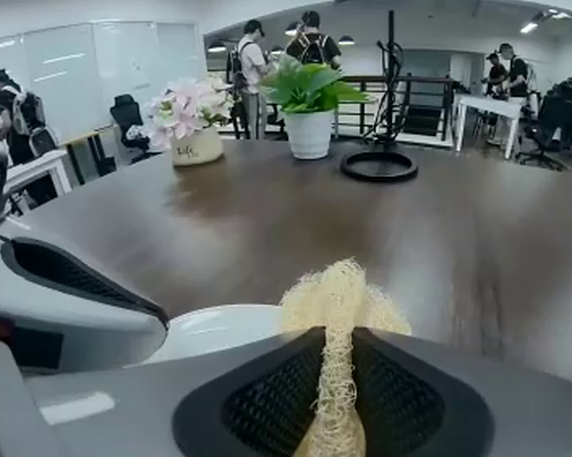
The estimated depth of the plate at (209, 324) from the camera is 6.4 in.
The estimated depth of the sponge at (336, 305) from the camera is 4.4 in.
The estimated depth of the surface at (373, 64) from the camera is 127.6 in.
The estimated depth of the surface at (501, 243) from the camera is 7.5 in.
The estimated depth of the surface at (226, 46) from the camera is 154.0 in.
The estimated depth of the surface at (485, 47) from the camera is 93.4 in.
